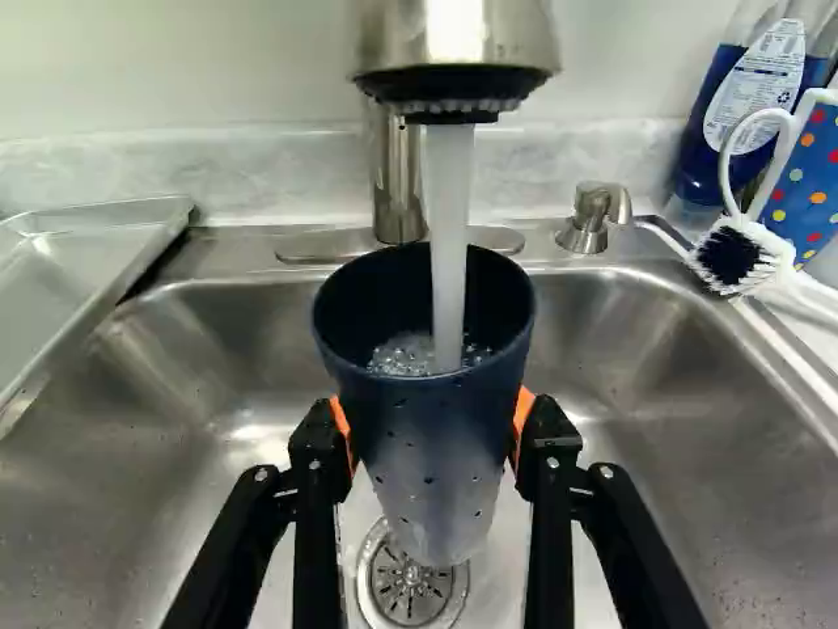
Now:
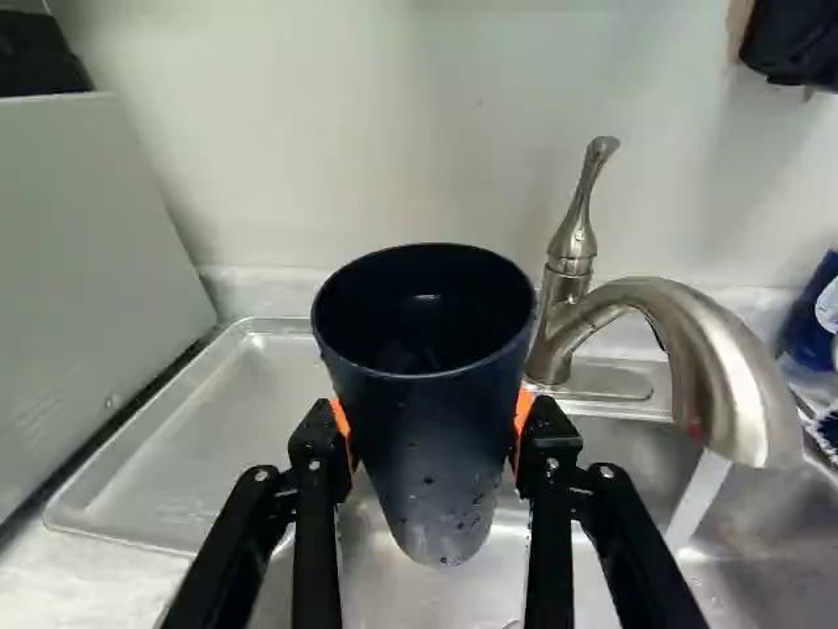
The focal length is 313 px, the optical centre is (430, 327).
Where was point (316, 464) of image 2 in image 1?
on the gripper
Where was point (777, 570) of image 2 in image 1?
[655, 420]
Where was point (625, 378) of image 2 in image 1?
[498, 235]
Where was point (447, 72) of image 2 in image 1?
out of view
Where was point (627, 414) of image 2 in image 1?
hidden
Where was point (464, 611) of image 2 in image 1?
hidden
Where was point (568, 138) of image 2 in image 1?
out of view
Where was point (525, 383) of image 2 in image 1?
[376, 248]
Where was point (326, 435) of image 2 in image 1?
on the gripper
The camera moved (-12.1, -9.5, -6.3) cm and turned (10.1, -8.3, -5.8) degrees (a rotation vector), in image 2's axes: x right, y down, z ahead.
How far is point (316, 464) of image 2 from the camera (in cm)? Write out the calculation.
Same point in image 1: it moves with the camera, so can't triangulate
Estimated depth: about 11.9 cm
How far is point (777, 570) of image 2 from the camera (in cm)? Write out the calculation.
Same point in image 1: (655, 420)
Lens distortion: too large to triangulate
Estimated depth: about 32.4 cm
